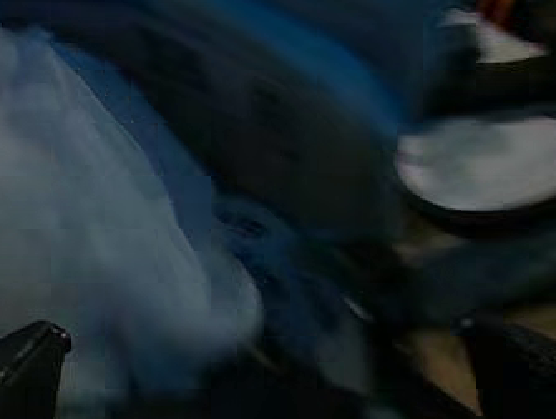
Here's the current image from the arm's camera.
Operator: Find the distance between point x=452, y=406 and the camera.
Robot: 9.2 in.
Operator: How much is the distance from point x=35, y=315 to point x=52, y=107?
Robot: 1.5 in.
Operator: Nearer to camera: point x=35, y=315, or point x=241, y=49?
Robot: Point x=35, y=315.
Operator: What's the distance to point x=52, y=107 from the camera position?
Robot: 4.9 in.
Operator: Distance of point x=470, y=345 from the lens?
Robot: 4.4 in.
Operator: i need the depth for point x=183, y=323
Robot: 5.1 in.
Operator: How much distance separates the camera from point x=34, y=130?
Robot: 4.9 in.
